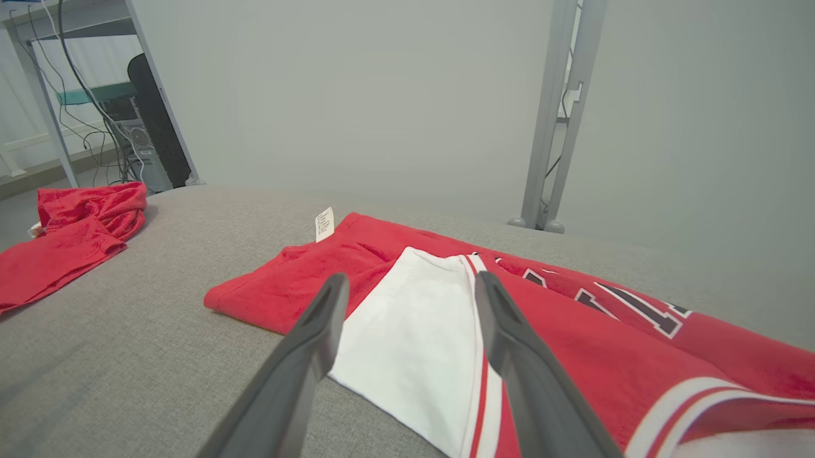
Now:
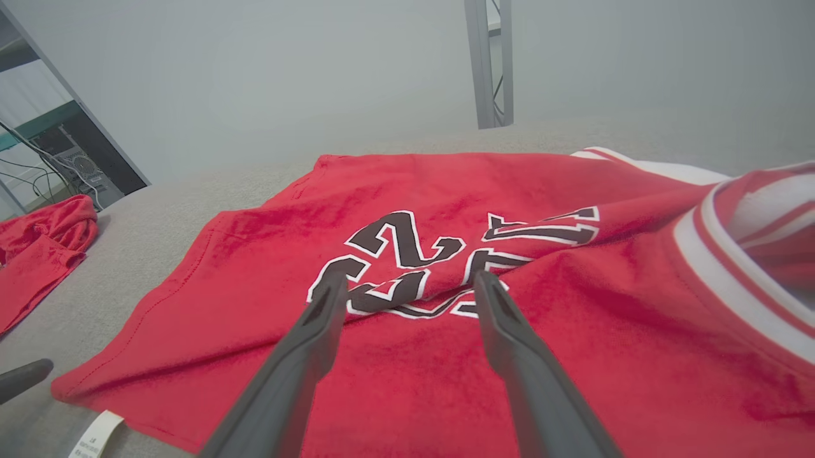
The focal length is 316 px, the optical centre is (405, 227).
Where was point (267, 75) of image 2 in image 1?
[338, 113]
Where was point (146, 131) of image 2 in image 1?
[210, 128]
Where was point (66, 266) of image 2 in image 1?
[105, 252]
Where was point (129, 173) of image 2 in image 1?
[178, 156]
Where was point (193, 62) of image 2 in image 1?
[275, 83]
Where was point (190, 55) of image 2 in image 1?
[275, 77]
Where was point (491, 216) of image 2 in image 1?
hidden
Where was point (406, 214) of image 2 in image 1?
hidden
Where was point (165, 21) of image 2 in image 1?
[262, 42]
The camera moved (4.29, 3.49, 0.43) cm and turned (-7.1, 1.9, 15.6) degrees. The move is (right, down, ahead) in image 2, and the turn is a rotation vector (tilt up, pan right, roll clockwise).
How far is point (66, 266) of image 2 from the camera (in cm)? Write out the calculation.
Same point in image 1: (105, 252)
Lens distortion: too large to triangulate
Depth ≈ 33.4 cm
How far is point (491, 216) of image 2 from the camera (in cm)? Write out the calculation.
Same point in image 1: hidden, so can't triangulate
Depth ≈ 21.3 cm
